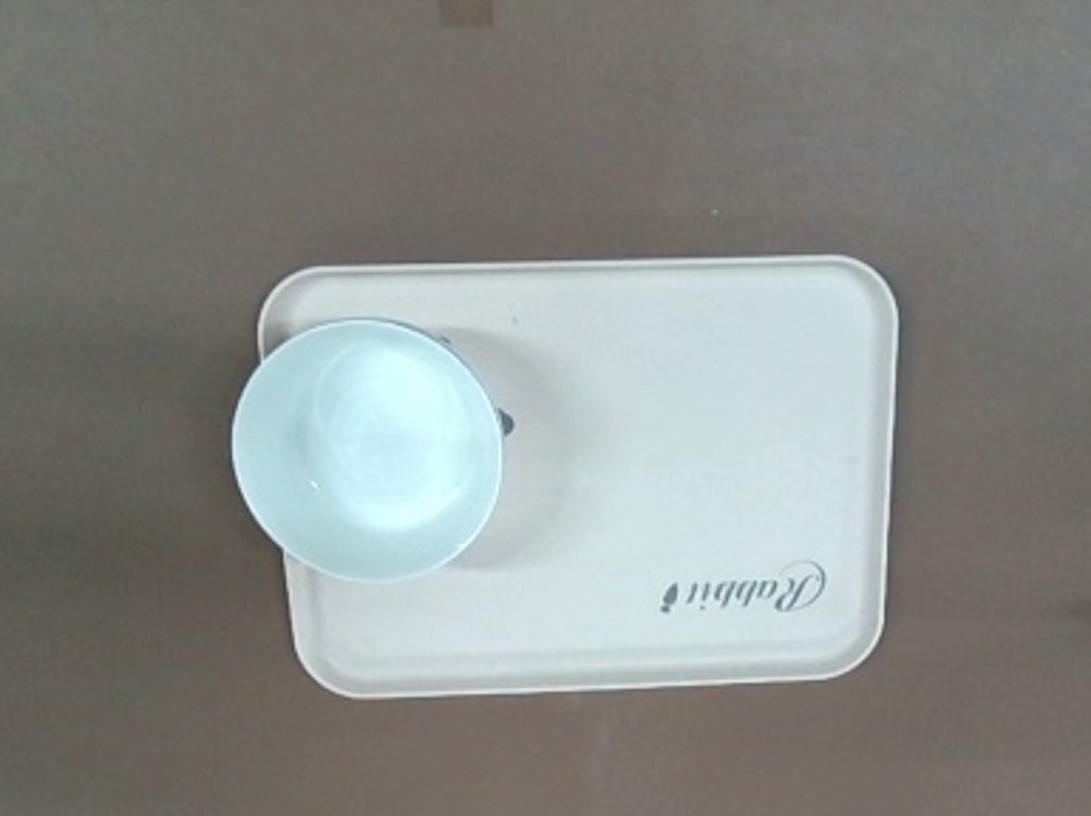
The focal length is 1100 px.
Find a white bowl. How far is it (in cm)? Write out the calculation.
Position in the image: (369, 432)
Edge pixels: (233, 449), (500, 449)
Size in the image = 500 - 233 = 267 px
Real size ≈ 11.8 cm
Distance = focal length · real size / size in the image = 1100 · 11.8 / 267 = 48.6 cm
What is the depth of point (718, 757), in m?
0.608
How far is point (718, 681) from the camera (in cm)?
59.1
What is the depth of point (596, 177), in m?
0.514
